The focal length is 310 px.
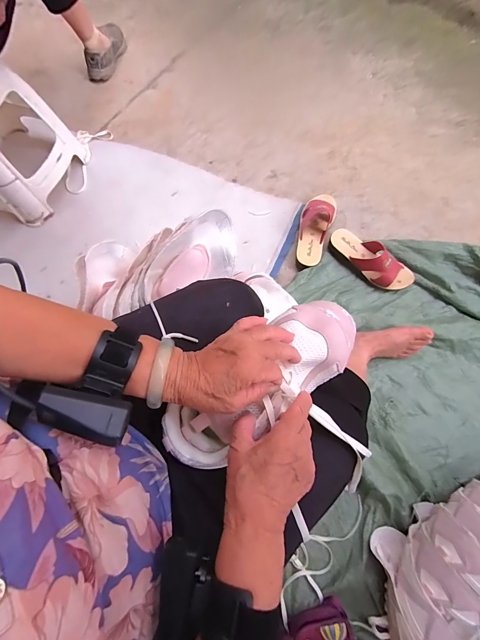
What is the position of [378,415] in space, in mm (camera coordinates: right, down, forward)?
(308, 213, 698)

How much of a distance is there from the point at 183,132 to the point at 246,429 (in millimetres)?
956

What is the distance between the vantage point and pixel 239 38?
1.099 metres

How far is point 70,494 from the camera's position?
0.828 ft

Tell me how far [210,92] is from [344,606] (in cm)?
139.0

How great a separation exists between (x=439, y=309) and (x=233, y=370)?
27.97 inches

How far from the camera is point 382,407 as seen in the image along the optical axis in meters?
0.699

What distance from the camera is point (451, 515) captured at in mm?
566

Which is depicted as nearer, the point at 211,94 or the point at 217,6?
the point at 211,94

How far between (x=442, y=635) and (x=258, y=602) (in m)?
0.530

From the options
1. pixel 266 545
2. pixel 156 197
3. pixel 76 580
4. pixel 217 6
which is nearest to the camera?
pixel 76 580

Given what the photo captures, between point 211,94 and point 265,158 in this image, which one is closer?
point 265,158

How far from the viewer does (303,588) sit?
61.8cm

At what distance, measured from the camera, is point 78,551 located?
0.698 ft

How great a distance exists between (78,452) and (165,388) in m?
0.092

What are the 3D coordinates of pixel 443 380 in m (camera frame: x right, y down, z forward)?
(0.473, 0.141, 0.728)

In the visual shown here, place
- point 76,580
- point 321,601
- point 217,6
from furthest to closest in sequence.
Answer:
1. point 217,6
2. point 321,601
3. point 76,580

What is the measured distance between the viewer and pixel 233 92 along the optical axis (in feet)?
3.373

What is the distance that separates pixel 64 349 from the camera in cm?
25.8

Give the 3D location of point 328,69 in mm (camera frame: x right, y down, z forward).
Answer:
(290, -824, 1028)

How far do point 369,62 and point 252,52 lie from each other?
0.398 meters

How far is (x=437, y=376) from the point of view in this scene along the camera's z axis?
2.396ft

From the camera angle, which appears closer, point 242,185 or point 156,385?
point 156,385
